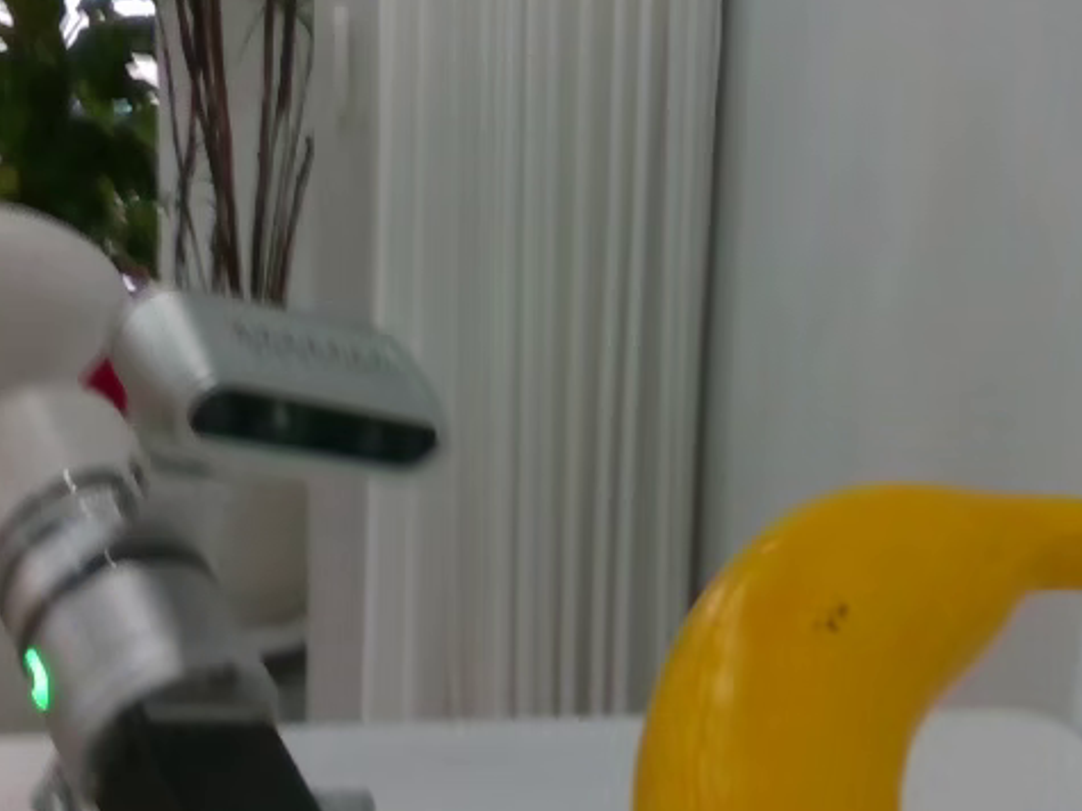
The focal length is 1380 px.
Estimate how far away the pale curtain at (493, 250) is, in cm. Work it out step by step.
Physical size ≈ 39.0 cm
Endpoints: (373, 249), (705, 252)
Apparent size = √((705 − 373)² + (252 − 249)²) = 332 px
Distance from the camera = focal length × physical size ÷ apparent size = 1380 × 39.0 ÷ 332 = 162.1 cm
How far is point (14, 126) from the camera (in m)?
2.879
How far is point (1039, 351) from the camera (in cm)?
94.2
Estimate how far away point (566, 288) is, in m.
1.555
